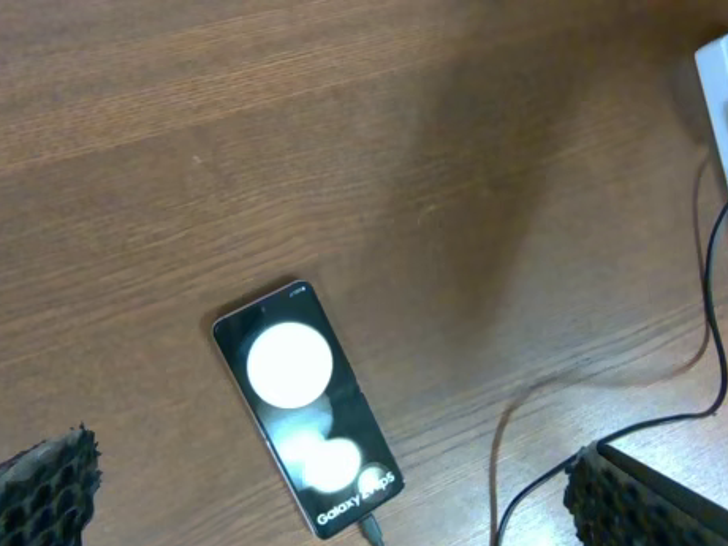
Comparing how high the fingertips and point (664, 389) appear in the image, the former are lower.
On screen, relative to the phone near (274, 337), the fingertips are lower.
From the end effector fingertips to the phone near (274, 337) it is 24 centimetres.
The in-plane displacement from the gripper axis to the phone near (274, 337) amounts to 4 centimetres to the left and 10 centimetres down.
